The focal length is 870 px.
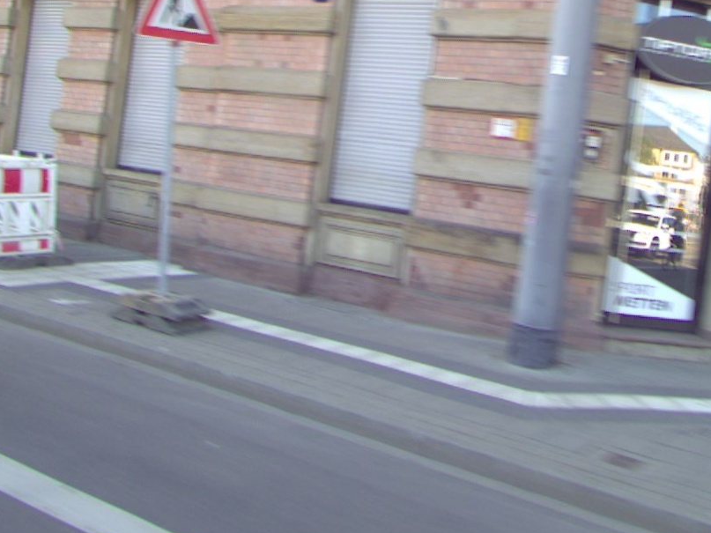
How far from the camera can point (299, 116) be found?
9555 millimetres

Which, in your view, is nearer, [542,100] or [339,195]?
[542,100]

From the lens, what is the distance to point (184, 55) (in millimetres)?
10939

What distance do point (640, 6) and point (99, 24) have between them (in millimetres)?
7105

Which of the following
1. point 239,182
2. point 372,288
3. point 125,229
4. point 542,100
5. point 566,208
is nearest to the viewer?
point 566,208

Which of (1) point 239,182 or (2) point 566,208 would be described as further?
(1) point 239,182

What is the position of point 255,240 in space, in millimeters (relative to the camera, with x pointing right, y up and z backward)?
(-1093, 295, -9967)

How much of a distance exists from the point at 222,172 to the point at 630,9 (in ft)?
16.3

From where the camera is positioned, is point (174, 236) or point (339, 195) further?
point (174, 236)

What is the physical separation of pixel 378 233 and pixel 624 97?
9.32 feet

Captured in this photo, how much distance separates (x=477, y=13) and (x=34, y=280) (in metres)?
4.92

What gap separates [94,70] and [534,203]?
7142 millimetres

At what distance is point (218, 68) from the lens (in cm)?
1023

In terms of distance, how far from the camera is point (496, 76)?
8.10 meters

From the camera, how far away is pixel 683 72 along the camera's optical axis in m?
7.76

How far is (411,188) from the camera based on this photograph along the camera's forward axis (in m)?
9.03

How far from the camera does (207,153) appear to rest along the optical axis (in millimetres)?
10616

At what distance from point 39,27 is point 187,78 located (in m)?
3.67

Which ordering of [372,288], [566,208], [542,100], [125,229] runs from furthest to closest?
[125,229], [372,288], [542,100], [566,208]

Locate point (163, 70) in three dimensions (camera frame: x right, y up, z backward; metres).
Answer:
(-2.46, 2.45, -11.52)

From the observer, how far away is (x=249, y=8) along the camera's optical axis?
9.90 metres

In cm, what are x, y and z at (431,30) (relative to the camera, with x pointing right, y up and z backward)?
(75, 225, -846)

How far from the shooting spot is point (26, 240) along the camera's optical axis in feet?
31.5
